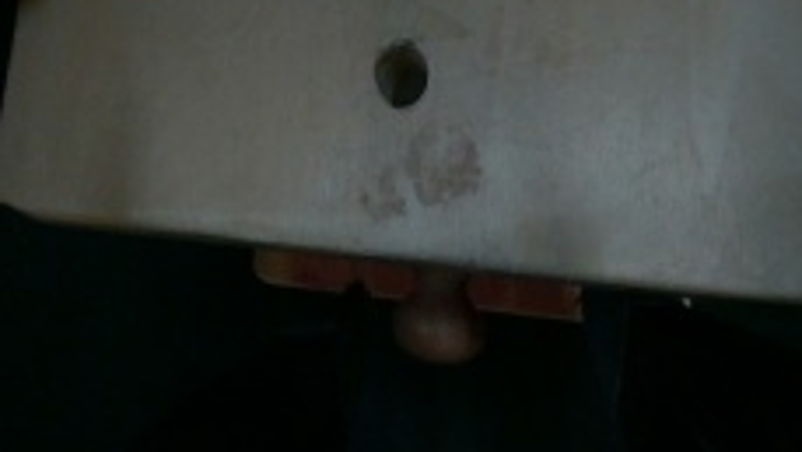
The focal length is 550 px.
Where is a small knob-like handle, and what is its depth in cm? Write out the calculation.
Pixel: (432, 331)
Edges: (393, 315), (478, 315)
Size in the image = 478 - 393 = 85 px
Physical size ≈ 2.2 cm
Distance from the camera = focal length · physical size / size in the image = 550 · 2.2 / 85 = 14.2 cm
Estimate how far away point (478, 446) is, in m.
0.193
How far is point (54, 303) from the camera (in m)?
0.225
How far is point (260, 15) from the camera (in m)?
0.097
